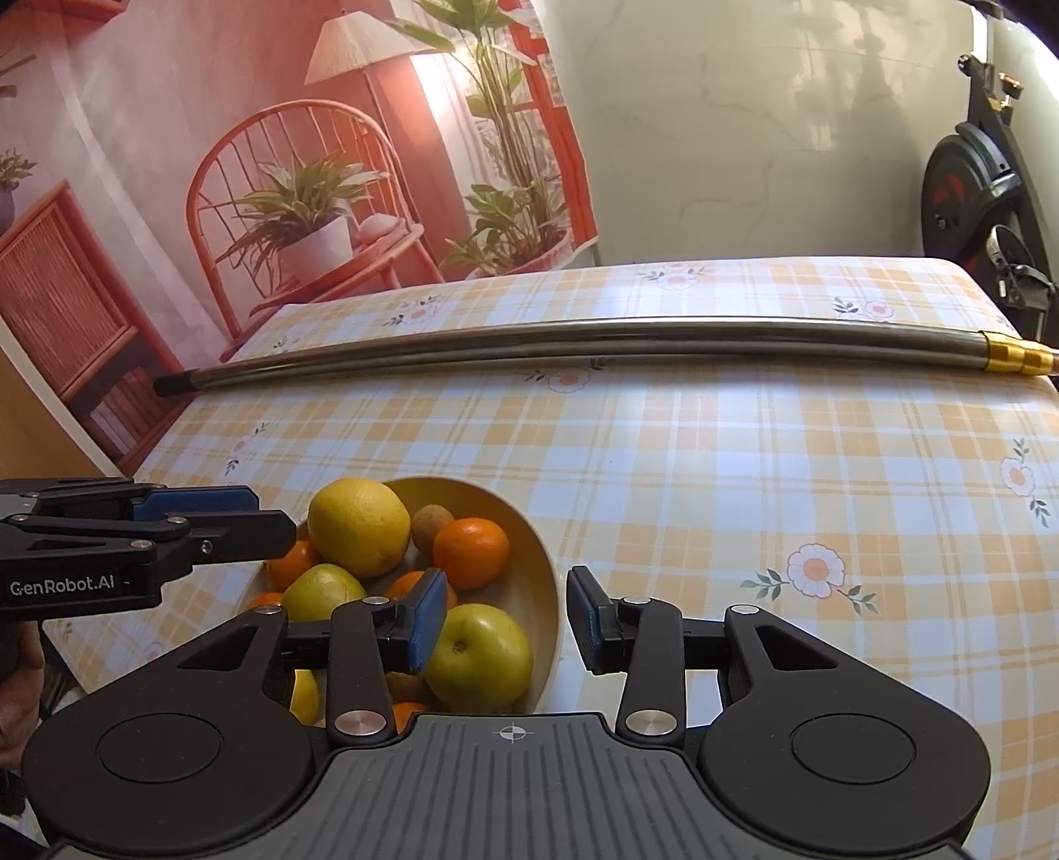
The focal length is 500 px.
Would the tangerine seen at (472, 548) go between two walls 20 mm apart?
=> no
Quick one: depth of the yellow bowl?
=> about 232 mm
